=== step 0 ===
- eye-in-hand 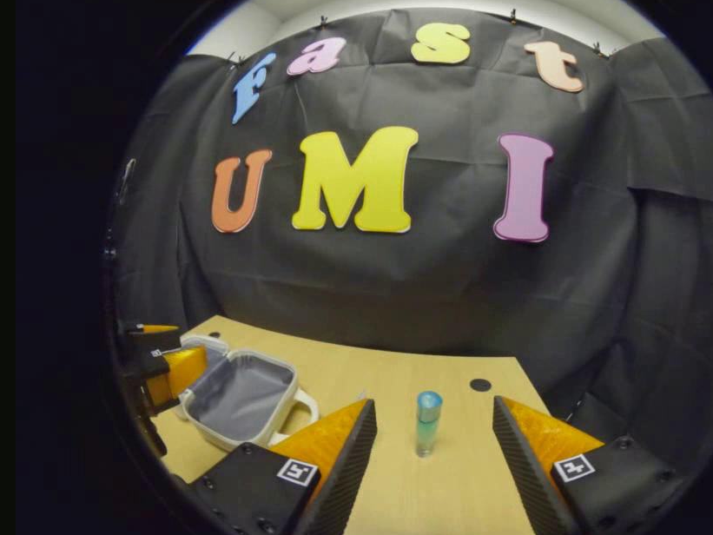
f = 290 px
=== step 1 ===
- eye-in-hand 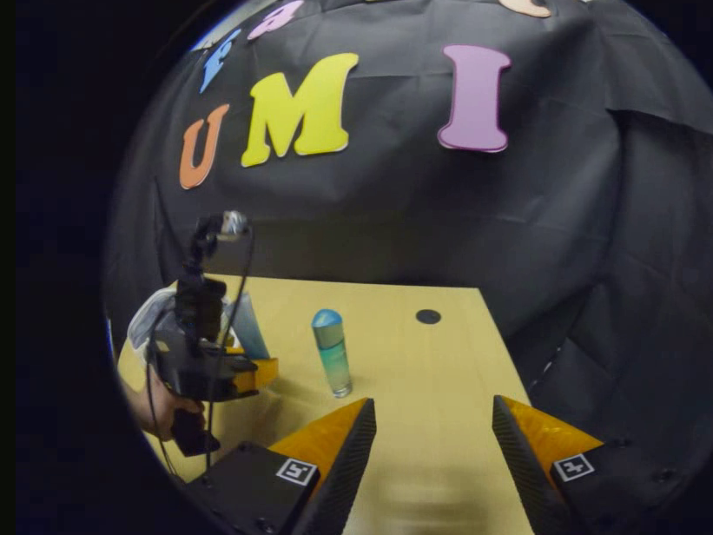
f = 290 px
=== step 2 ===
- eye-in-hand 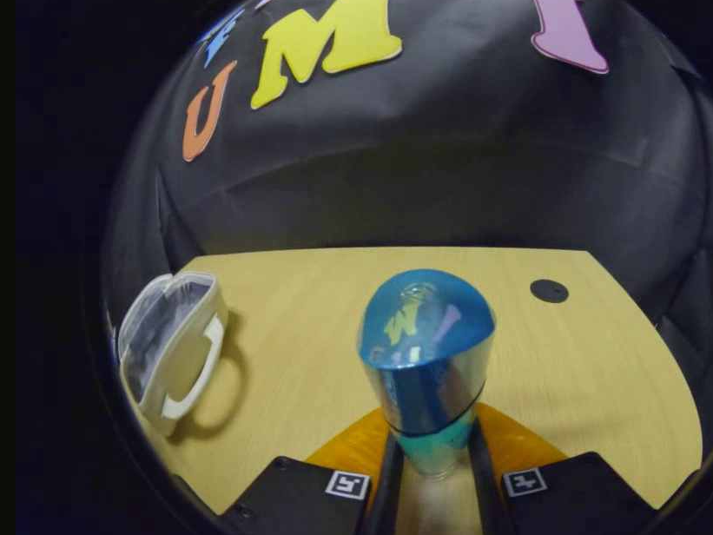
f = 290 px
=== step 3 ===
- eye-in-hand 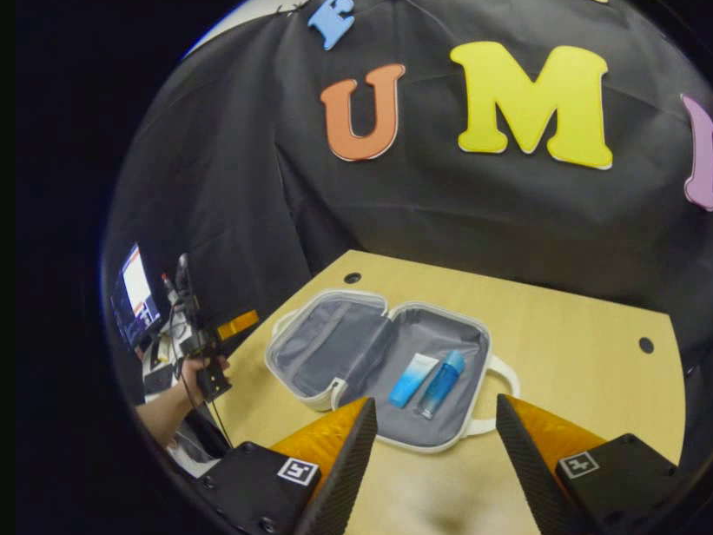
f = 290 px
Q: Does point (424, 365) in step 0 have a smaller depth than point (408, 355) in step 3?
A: no
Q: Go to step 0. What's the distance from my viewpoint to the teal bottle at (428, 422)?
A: roughly 0.360 m
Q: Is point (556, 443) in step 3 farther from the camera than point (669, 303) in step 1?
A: no
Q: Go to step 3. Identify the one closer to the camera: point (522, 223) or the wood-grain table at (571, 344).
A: the wood-grain table at (571, 344)
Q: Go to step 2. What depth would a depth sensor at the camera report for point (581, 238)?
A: roughly 0.458 m
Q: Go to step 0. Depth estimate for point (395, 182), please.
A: roughly 0.727 m
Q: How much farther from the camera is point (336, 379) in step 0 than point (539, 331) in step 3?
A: 0.166 m
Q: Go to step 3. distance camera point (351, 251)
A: roughly 0.974 m
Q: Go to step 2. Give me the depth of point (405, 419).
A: roughly 0.077 m
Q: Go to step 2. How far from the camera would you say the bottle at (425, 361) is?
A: roughly 0.062 m
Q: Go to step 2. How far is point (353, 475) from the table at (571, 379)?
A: roughly 0.229 m
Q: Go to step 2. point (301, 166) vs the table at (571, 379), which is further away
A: point (301, 166)
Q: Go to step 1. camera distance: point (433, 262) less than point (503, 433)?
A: no
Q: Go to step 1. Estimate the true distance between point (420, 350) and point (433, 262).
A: roughly 0.321 m
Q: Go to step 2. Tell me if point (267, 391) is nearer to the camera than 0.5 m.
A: yes
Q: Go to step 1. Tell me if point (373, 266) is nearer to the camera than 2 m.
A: yes
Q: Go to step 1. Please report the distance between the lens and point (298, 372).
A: roughly 0.464 m
